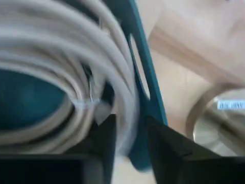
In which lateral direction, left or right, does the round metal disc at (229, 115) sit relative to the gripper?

right

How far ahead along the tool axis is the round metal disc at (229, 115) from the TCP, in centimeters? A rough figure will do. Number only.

8

